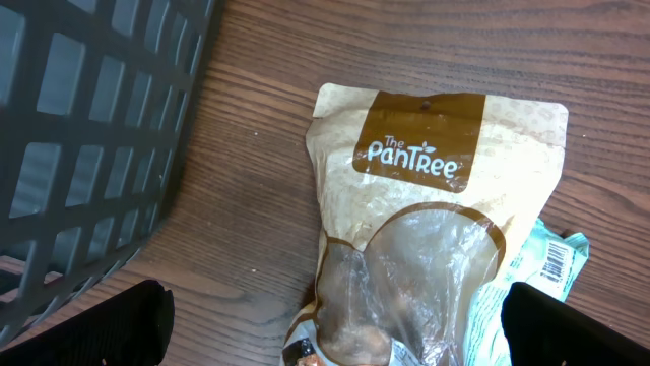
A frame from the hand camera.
if the gripper shifts left, is it moving away from the teal packet located at (546, 264)?
A. Yes
B. No
A
In this gripper-camera shot, is the tan PanTree snack pouch located at (439, 164) positioned more than 30 centimeters from the fingertips, measured point to point?
A. No
B. Yes
A
in the picture, is the teal packet located at (546, 264) down or up relative to the tan PanTree snack pouch located at (439, 164)?
A. down
B. up
A
